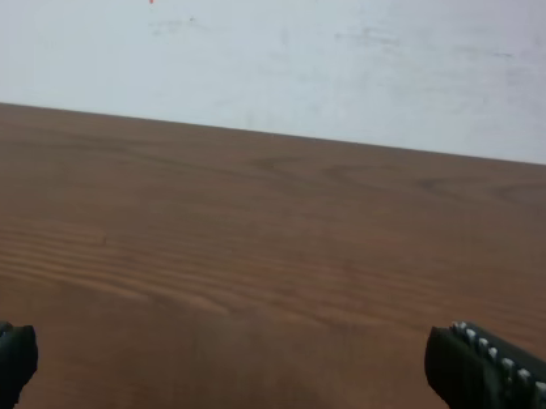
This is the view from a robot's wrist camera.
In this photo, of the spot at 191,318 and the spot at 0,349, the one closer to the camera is the spot at 0,349.
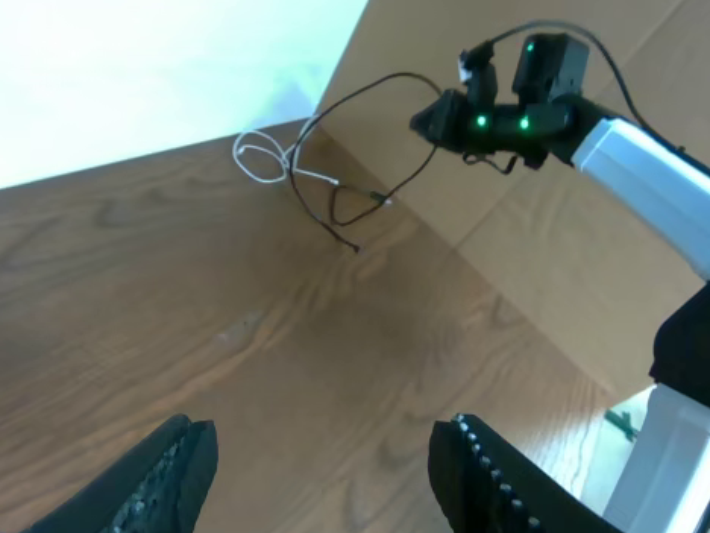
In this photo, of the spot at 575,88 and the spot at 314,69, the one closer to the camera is the spot at 575,88.
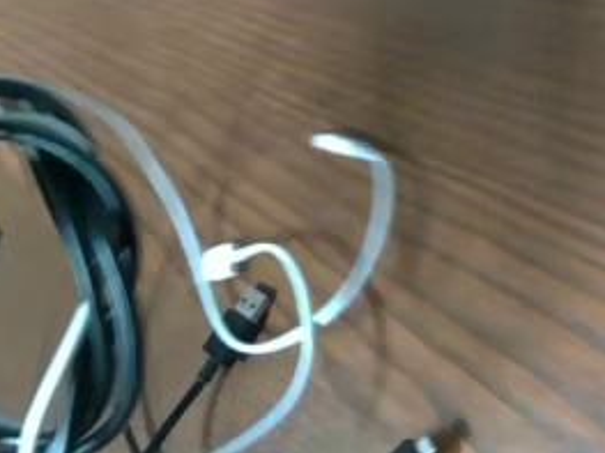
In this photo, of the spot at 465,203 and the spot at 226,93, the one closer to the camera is the spot at 465,203.
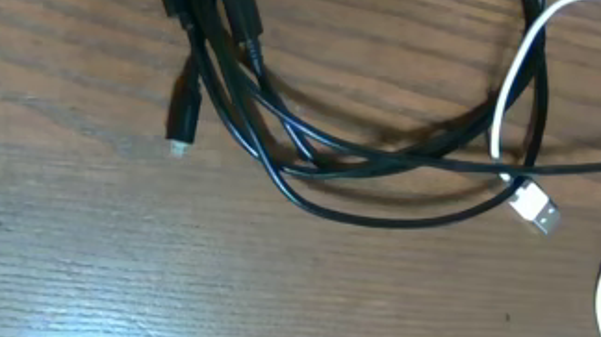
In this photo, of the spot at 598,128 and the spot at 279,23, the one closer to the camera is the spot at 279,23.
